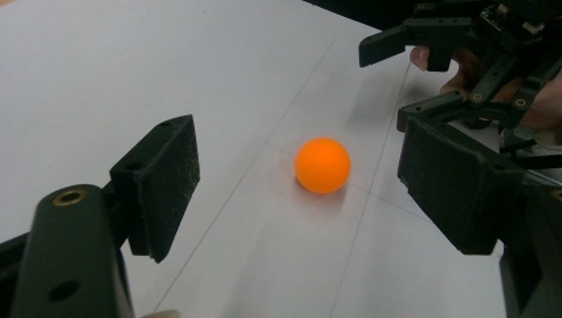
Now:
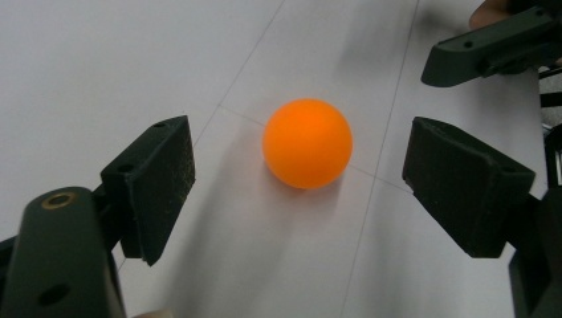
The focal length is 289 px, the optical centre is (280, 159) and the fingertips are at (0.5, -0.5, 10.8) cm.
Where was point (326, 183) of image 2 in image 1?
[334, 189]
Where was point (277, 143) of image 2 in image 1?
[304, 162]
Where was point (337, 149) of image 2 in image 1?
[341, 166]
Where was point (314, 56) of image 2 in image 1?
[330, 113]
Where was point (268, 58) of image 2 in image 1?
[298, 114]
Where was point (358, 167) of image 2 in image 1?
[357, 186]
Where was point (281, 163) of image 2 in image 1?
[306, 175]
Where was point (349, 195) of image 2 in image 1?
[351, 203]
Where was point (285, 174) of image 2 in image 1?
[308, 182]
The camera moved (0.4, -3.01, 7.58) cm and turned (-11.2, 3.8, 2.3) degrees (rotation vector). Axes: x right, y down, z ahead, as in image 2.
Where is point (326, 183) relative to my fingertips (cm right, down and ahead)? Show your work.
Same point in image 1: (334, 189)
Lens distortion: small
Corrected for the turn = (334, 189) rotated by (11.2, -3.8, -2.3) degrees = (314, 131)
Disparity in y = 131 - 183 = -52 px
Pixels from centre = 131 - 159 = -28 px
Depth = (focal length · move down - pixels from centre · move ahead) / disparity = (289 · (-3.01) - (-28) · 7.58) / (-52) = (-869.89 - (-212.24)) / (-52) = -657.65 / (-52) = 12.6 cm
Right of the camera = (x - centre x) · depth / focal length = (326 - 280) · 12.6 / 289 = 2.0 cm
Down from the camera = (y - centre y) · depth / focal length = (183 - 159) · 12.6 / 289 = 1.0 cm
Offset = (right, down, depth) - fingertips = (2.0, 1.0, 12.6) - (0.5, -0.5, 10.8) = (1.5, 1.5, 1.8) cm
If I closed now, would that point be between the fingertips? no
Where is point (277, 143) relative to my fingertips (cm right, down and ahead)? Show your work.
Same point in image 1: (304, 162)
Lens distortion: small
Corrected for the turn = (304, 162) rotated by (11.2, -3.8, -2.3) degrees = (284, 104)
Disparity in y = 104 - 143 = -39 px
Pixels from centre = 104 - 159 = -55 px
Depth = (focal length · move down - pixels from centre · move ahead) / disparity = (289 · (-3.01) - (-55) · 7.58) / (-39) = (-869.89 - (-416.9)) / (-39) = -452.99 / (-39) = 11.6 cm
Right of the camera = (x - centre x) · depth / focal length = (277 - 280) · 11.6 / 289 = -0.1 cm
Down from the camera = (y - centre y) · depth / focal length = (143 - 159) · 11.6 / 289 = -0.6 cm
Offset = (right, down, depth) - fingertips = (-0.1, -0.6, 11.6) - (0.5, -0.5, 10.8) = (-0.6, -0.1, 0.8) cm
If I closed now, would that point be between the fingertips? maybe
